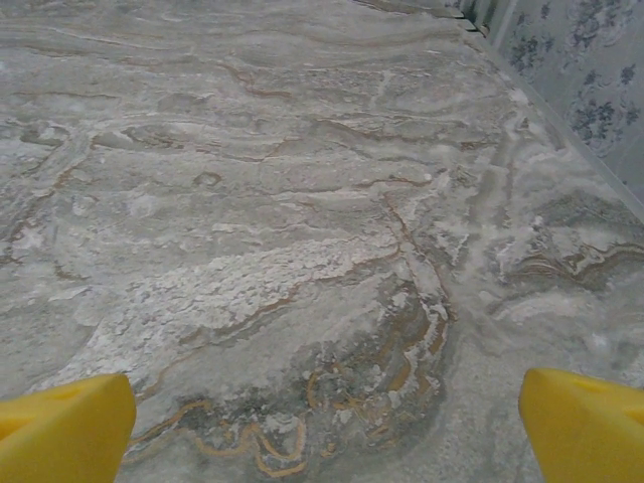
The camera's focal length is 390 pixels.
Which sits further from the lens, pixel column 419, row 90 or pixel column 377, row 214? pixel column 419, row 90
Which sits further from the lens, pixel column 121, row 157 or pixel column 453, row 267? pixel column 121, row 157
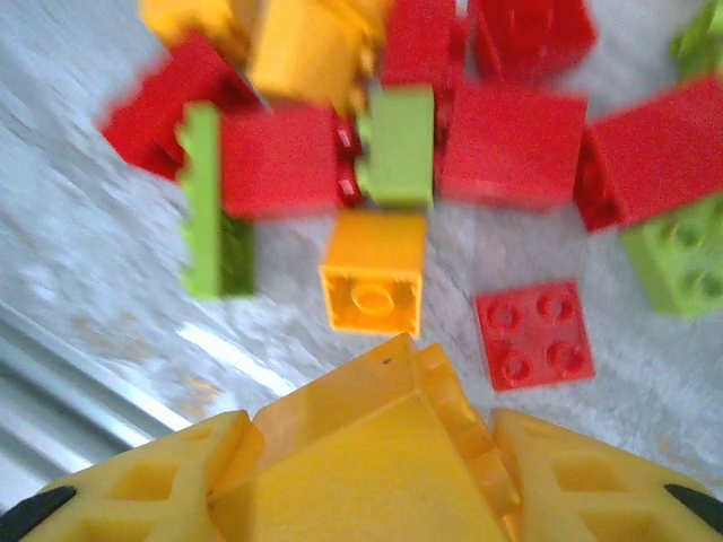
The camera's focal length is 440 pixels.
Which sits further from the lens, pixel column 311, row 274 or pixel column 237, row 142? pixel column 311, row 274
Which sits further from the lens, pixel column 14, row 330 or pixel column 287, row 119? pixel column 14, row 330
